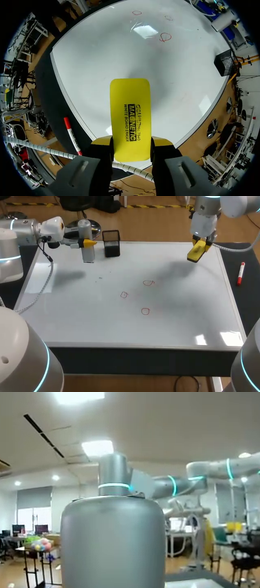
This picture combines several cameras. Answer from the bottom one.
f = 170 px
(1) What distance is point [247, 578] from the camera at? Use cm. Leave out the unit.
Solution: 188.1
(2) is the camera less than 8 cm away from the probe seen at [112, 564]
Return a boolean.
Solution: True
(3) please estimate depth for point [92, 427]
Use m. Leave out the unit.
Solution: 2.657
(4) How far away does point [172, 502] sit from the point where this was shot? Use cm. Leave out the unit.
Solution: 163.7
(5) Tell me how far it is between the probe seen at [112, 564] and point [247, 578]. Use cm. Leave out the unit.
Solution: 293.0
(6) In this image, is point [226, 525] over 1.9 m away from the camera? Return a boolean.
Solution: True
